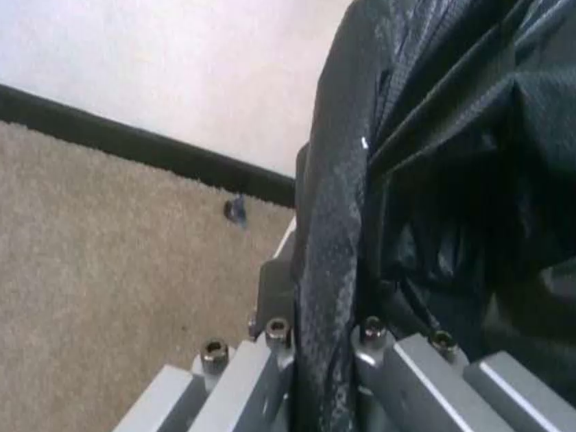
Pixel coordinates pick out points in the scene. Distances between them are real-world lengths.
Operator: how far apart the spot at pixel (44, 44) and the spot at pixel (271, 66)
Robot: Approximately 29.3 centimeters
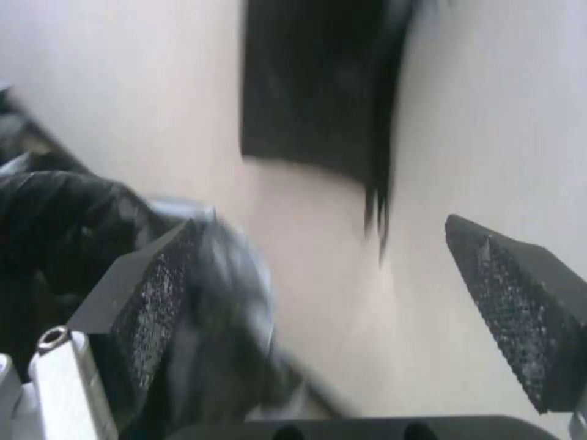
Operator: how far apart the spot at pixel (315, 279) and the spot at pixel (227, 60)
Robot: Approximately 31.8 centimeters
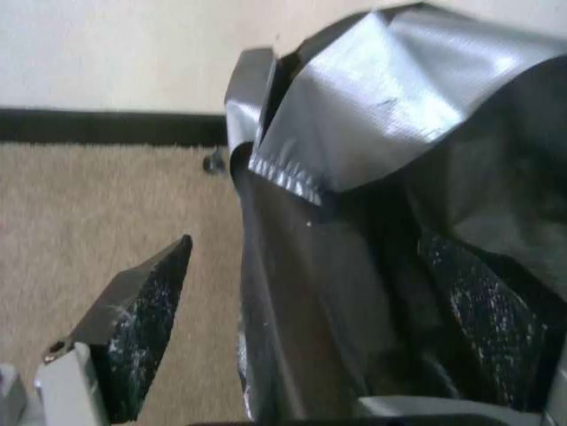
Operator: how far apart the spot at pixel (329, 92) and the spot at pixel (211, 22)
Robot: Approximately 33.0 centimeters
